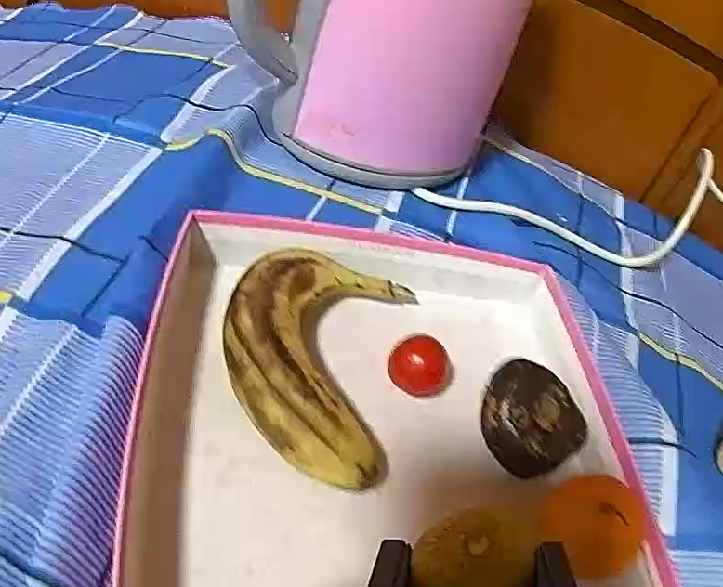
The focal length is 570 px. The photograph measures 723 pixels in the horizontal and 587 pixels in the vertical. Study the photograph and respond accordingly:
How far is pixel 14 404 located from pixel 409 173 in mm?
255

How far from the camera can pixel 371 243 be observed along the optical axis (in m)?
0.273

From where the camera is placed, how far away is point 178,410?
0.205m

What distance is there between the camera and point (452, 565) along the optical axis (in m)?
0.098

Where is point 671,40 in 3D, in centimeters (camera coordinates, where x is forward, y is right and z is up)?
(40.8, 24.9, 23.3)

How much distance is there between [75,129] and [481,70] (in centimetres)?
26.2

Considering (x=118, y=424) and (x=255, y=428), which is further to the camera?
(x=255, y=428)

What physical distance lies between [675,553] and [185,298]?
9.40 inches

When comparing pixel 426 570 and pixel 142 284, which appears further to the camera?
pixel 142 284

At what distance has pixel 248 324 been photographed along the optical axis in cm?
21.0

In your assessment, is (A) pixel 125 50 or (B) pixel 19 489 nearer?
(B) pixel 19 489

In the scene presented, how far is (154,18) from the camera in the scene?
1.710ft

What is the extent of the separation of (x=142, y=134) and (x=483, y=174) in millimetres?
240

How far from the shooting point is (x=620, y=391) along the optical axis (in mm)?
253

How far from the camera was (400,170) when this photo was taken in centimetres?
34.9

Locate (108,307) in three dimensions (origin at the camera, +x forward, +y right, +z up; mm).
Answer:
(243, -116, -2)

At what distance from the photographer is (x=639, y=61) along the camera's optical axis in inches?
16.79

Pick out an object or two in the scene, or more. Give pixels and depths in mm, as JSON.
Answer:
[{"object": "tray", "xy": [176, 503], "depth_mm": 178}, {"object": "greenish-brown fruit", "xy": [471, 568], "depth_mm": 96}]
